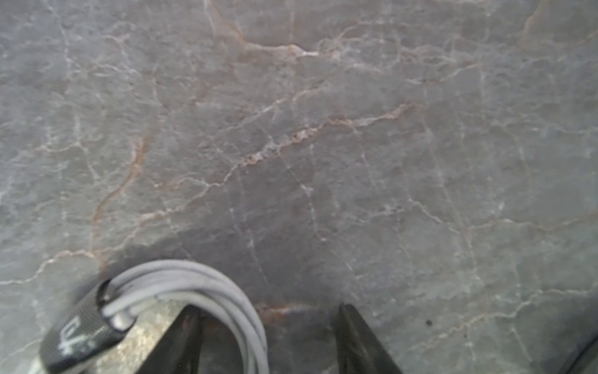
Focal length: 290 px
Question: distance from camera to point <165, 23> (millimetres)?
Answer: approximately 87 millimeters

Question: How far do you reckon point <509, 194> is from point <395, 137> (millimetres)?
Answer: approximately 43 millimeters

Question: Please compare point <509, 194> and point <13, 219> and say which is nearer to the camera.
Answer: point <13, 219>

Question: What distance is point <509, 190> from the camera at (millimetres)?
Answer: approximately 109 millimeters

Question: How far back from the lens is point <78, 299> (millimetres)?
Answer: approximately 93 millimeters

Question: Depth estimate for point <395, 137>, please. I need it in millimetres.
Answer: approximately 102 millimeters

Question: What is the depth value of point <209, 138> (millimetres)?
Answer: approximately 93 millimeters

